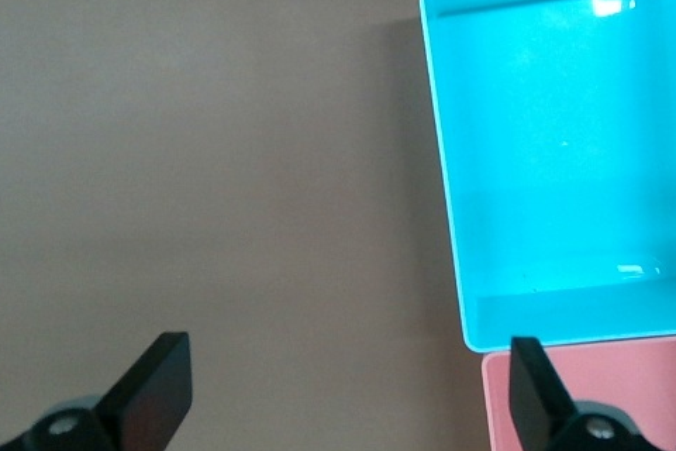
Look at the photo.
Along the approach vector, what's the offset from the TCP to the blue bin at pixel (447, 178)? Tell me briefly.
0.300m more.

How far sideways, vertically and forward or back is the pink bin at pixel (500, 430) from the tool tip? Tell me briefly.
Go 0.121m to the right, 0.255m down and 0.337m forward.

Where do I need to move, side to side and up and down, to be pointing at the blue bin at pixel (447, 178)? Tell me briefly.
I'd say 0.061m to the right and 0.002m up.

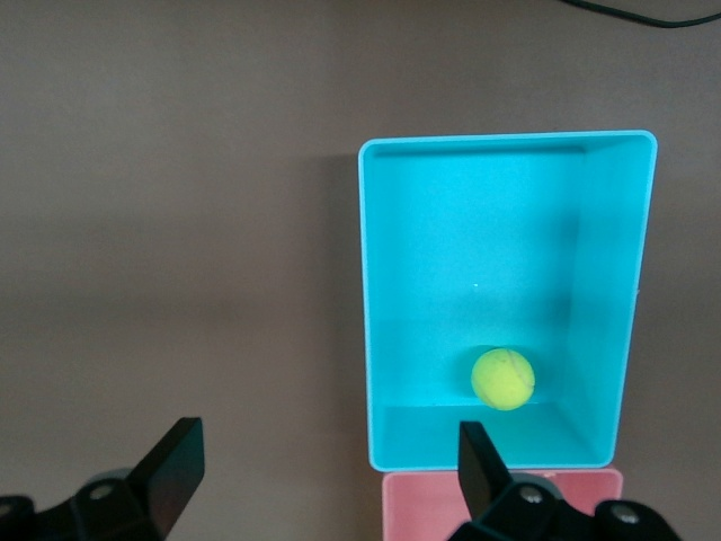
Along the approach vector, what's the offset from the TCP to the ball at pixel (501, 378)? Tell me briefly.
0.283m more.

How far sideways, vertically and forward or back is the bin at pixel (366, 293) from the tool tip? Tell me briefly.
Go 0.016m to the right, 0.015m up and 0.225m forward.

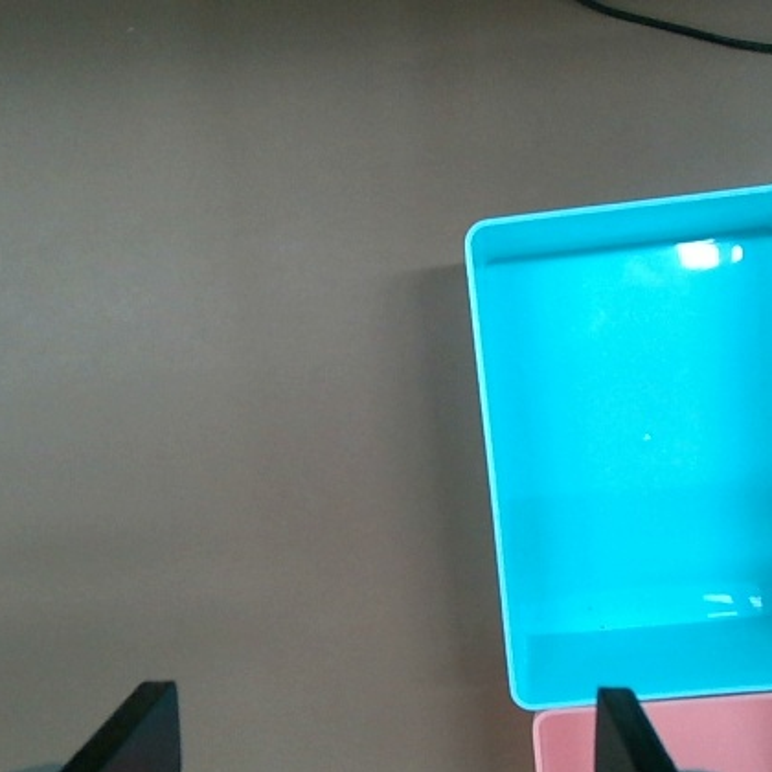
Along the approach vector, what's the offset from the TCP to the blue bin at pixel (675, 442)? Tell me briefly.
0.387m more.

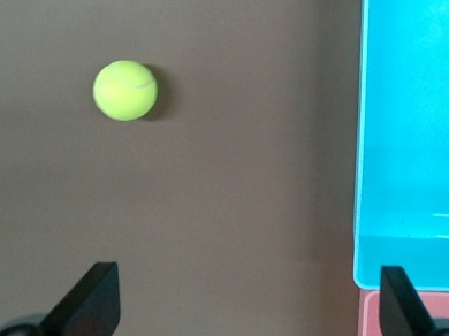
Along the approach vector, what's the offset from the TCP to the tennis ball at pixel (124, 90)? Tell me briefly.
0.323m more.

